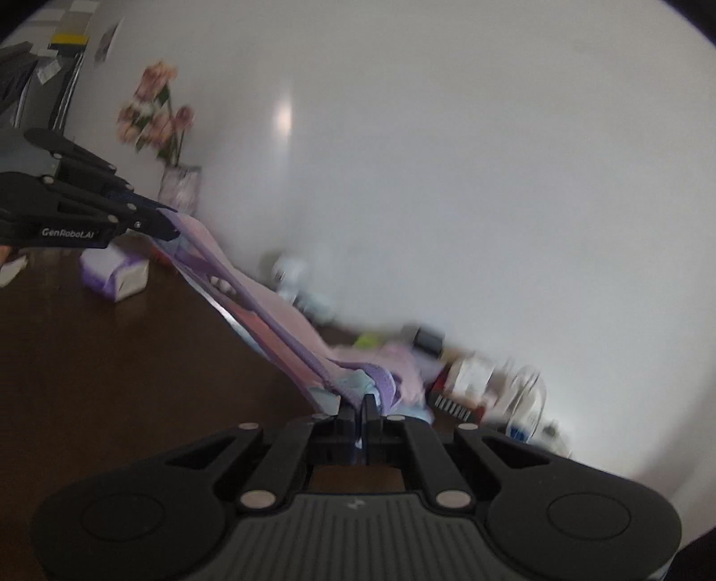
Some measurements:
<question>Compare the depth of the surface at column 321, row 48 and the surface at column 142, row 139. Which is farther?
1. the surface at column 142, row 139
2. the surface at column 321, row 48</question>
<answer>1.</answer>
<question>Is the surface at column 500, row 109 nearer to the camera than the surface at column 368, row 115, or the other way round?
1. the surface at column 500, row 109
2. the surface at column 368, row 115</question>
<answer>1.</answer>
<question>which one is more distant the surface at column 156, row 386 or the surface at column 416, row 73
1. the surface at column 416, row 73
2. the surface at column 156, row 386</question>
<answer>1.</answer>
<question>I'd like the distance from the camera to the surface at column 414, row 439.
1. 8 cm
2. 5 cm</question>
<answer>1.</answer>
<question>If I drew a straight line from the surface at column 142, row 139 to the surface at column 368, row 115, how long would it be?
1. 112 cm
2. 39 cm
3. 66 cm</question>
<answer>3.</answer>
